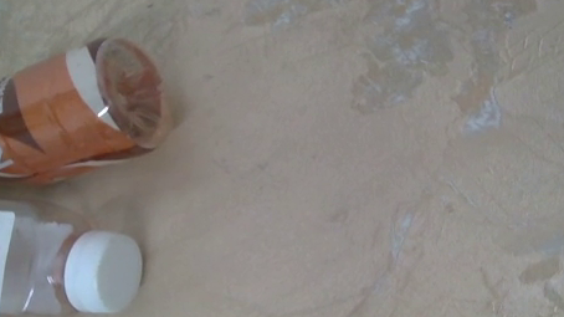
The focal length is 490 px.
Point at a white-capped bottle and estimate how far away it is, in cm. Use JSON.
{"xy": [26, 269], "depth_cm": 23.5}
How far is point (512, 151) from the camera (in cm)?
23.5
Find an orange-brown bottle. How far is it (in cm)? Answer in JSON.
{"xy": [32, 132], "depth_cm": 22.5}
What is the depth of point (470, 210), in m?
0.234
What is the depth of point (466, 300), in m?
0.228
